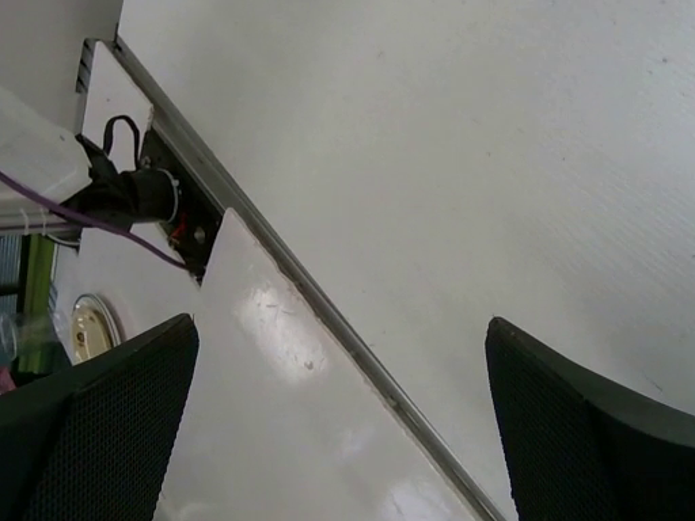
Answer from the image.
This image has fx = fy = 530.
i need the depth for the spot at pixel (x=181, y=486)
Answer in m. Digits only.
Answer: 0.761
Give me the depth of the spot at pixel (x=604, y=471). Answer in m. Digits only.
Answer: 0.075
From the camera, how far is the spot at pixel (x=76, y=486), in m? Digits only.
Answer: 0.087
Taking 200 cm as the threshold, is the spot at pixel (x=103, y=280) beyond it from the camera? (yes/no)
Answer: no
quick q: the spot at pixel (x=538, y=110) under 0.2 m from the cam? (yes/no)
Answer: no
